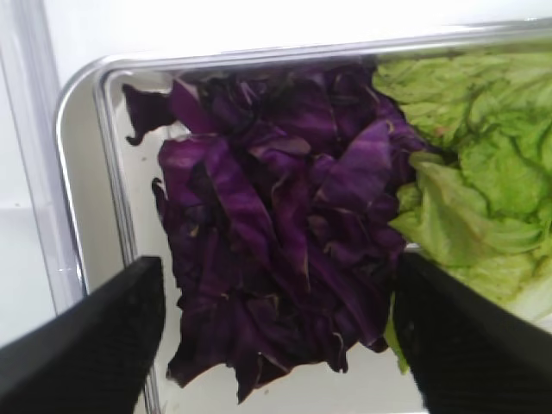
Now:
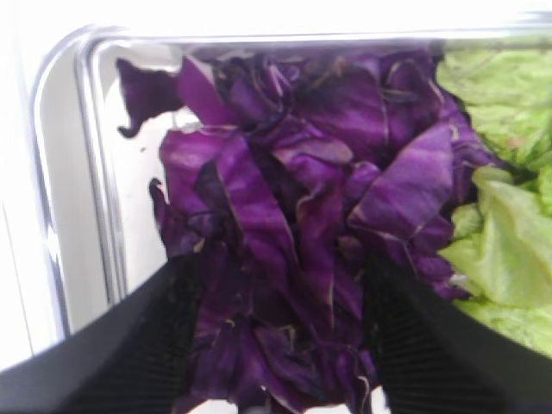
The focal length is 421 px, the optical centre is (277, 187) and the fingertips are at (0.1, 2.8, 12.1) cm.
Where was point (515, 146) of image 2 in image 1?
[441, 133]
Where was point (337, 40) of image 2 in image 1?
[289, 60]
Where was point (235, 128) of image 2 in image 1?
[217, 134]
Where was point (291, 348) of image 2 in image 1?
[276, 313]
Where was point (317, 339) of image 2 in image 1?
[297, 303]
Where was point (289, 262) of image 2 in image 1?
[269, 240]
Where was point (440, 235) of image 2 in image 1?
[386, 208]
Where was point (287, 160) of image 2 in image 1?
[260, 155]
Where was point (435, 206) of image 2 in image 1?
[381, 185]
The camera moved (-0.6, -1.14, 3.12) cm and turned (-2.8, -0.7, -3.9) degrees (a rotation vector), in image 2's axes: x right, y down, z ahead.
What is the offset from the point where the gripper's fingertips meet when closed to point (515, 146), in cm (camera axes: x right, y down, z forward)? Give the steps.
Same point in image 1: (441, 133)
Lens distortion: small
With the camera's turn undone = (441, 133) rotated by (2.8, 0.7, 3.9) degrees = (452, 123)
Shift in x = 452 - 515 = -63 px
Pixels from centre = 452 - 277 = 175 px
Depth = (focal length * move right - pixels from centre * move ahead) / shift = (421 * (-0.6) - 175 * 3.12) / (-63) = (-252.6 - 546) / (-63) = -798.6 / (-63) = 12.7 cm
Right of the camera = (x - centre x) * depth / focal length = (515 - 277) * 12.7 / 421 = 7.2 cm
Down from the camera = (y - centre y) * depth / focal length = (146 - 187) * 12.7 / 421 = -1.2 cm
Offset = (right, down, depth) - fingertips = (7.2, -1.2, 12.7) - (0.1, 2.8, 12.1) = (7.1, -4.0, 0.6) cm
Between the fingers? no
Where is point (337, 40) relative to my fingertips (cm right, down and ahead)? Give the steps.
Same point in image 1: (289, 60)
Lens distortion: small
With the camera's turn undone = (289, 60) rotated by (2.8, 0.7, 3.9) degrees = (304, 38)
Shift in x = 304 - 337 = -33 px
Pixels from centre = 304 - 277 = 27 px
Depth = (focal length * move right - pixels from centre * move ahead) / shift = (421 * (-0.6) - 27 * 3.12) / (-33) = (-252.6 - 84.24) / (-33) = -336.84 / (-33) = 10.2 cm
Right of the camera = (x - centre x) * depth / focal length = (337 - 277) * 10.2 / 421 = 1.5 cm
Down from the camera = (y - centre y) * depth / focal length = (40 - 187) * 10.2 / 421 = -3.6 cm
Offset = (right, down, depth) - fingertips = (1.5, -3.6, 10.2) - (0.1, 2.8, 12.1) = (1.4, -6.4, -1.9) cm
Between the fingers? no
